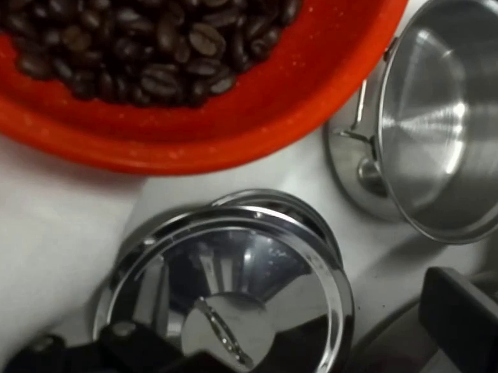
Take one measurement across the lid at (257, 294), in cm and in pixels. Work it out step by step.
True size ≈ 9.2 cm
Edge pixels: (125, 254), (350, 323)
Apparent size = √((350 − 125)² + (323 − 254)²) = 235 px
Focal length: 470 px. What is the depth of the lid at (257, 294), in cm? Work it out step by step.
Distance = focal length × true size ÷ apparent size = 470 × 9.2 ÷ 235 = 18.4 cm
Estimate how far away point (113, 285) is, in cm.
16.4
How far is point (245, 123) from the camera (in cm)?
13.4
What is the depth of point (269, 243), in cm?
17.4
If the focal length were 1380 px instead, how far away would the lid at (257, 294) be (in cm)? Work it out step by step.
Distance = focal length × true size ÷ apparent size = 1380 × 9.2 ÷ 235 = 54.0 cm
